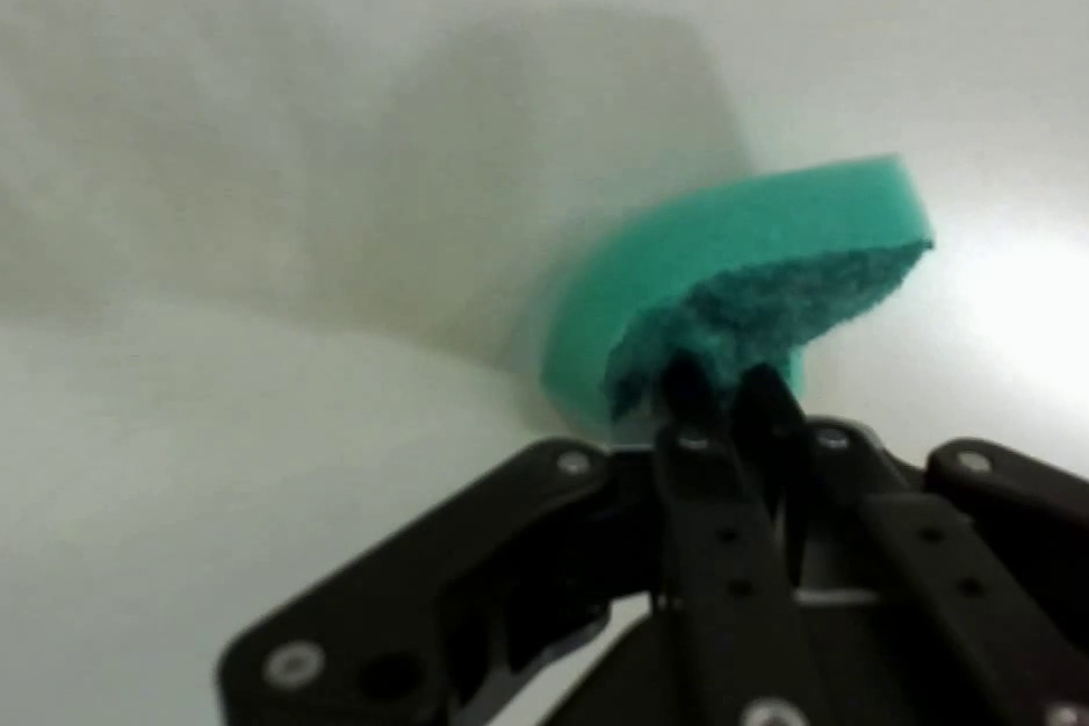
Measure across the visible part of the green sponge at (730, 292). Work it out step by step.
True size ~ 6.5 cm
Edges: (550, 328), (919, 256)
Apparent size = sqrt((919 - 550)**2 + (328 - 256)**2) = 376 px
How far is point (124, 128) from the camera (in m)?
0.118
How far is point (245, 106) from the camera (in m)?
0.122
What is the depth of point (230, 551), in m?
0.163
